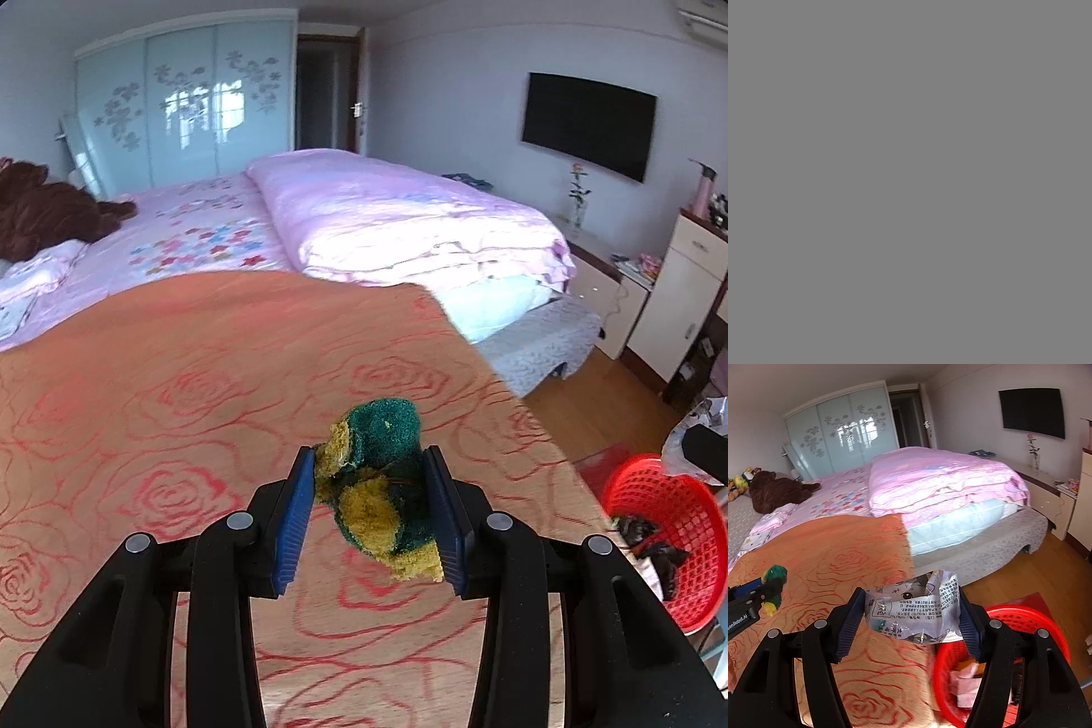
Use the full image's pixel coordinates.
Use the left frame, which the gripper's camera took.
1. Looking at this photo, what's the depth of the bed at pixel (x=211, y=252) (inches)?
32 in
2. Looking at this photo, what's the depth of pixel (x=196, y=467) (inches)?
8 in
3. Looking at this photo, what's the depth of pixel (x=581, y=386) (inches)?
46 in
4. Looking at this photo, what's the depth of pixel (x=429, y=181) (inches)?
44 in
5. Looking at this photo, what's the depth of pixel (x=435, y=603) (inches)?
6 in
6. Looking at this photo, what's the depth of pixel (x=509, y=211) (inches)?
34 in
